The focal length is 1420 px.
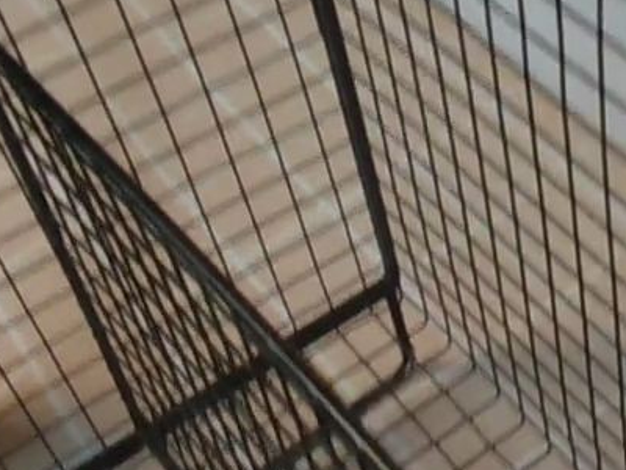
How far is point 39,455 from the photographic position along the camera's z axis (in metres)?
0.518

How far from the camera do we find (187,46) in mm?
679

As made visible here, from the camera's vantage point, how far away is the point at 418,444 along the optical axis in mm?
483

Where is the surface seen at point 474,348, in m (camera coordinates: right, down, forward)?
(0.057, 0.041, 0.508)

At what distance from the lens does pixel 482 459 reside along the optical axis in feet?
1.543

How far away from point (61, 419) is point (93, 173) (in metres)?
0.239

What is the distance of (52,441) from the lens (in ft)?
1.712

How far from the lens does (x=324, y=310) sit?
1.762ft

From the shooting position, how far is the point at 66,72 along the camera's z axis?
0.682 m

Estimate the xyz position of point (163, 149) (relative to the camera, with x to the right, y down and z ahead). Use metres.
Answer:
(-0.062, -0.037, 0.628)

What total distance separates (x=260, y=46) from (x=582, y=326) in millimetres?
245

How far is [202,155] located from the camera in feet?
2.029

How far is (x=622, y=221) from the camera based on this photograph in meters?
0.533

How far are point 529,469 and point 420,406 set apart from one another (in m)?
0.049

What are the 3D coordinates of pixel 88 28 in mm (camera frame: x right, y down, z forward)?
(-104, -98, 707)
